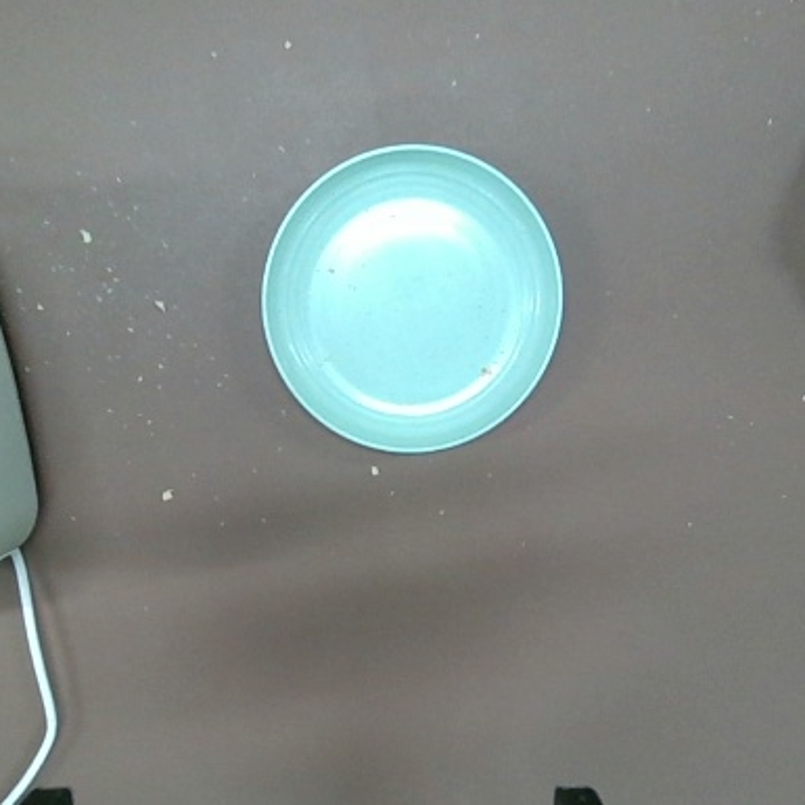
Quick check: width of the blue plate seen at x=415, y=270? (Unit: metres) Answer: 0.197 metres.
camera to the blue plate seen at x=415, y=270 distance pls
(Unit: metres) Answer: 0.545 metres.
